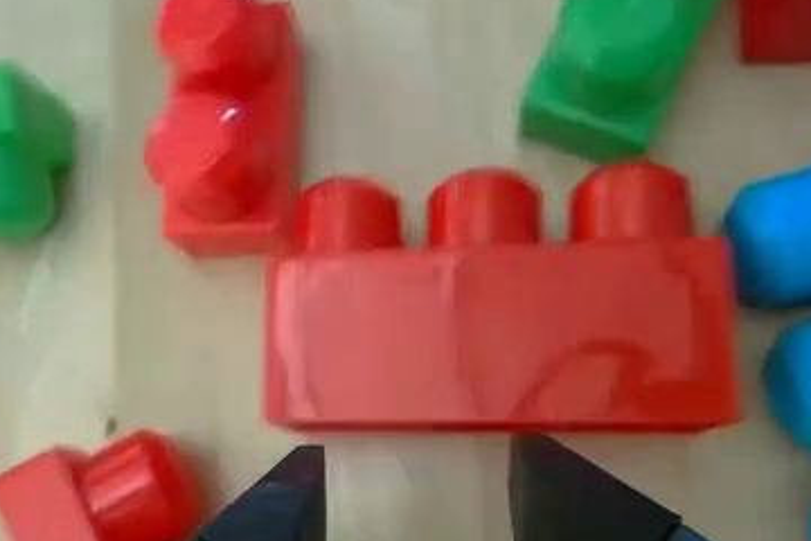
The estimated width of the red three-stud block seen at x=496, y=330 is 2.2 inches.
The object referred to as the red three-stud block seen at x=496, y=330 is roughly 3.7 inches long.
